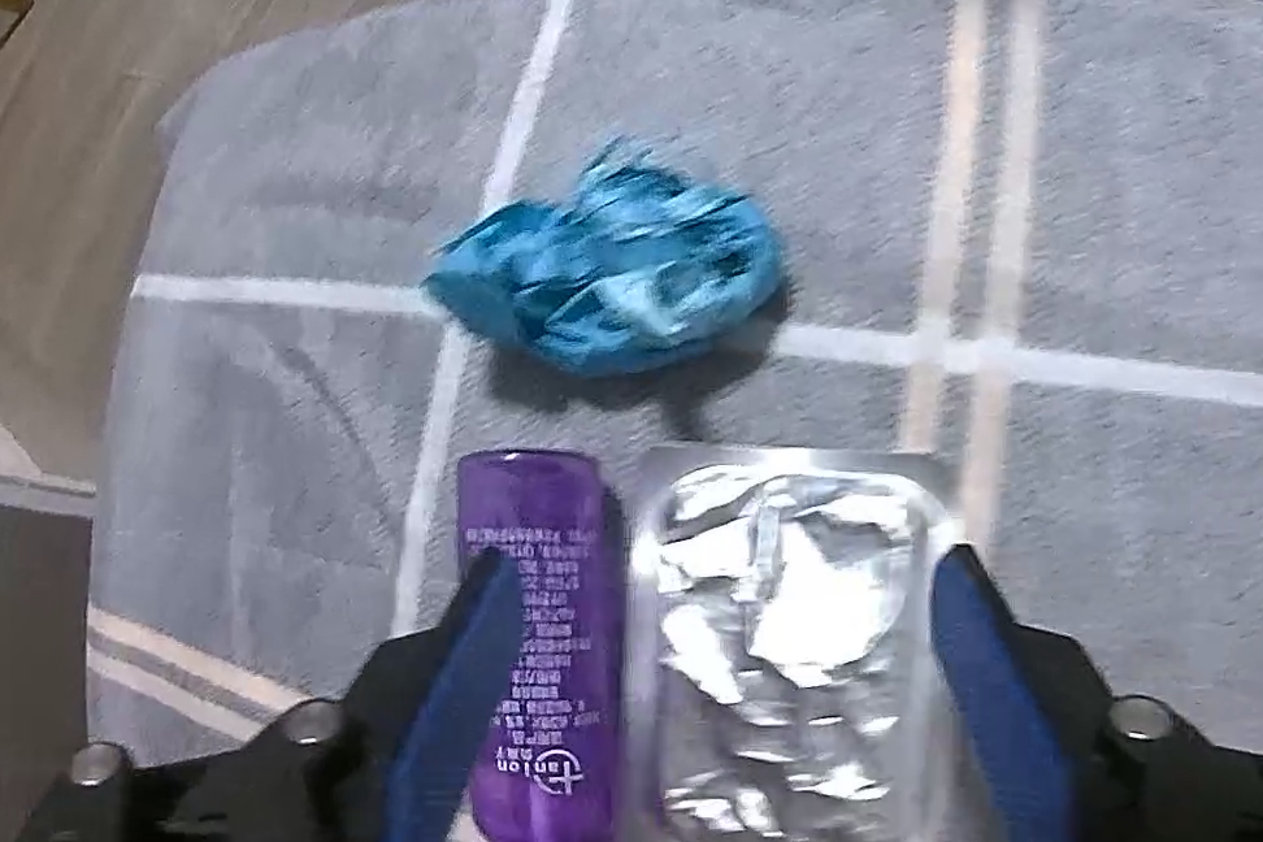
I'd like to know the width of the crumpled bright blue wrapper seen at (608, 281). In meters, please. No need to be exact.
0.04 m

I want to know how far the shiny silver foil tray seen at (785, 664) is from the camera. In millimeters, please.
153 mm

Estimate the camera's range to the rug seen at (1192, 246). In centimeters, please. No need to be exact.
16 cm

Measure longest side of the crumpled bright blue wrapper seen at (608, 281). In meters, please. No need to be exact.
0.07 m

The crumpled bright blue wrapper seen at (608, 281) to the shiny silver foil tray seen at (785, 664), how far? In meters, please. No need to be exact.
0.08 m

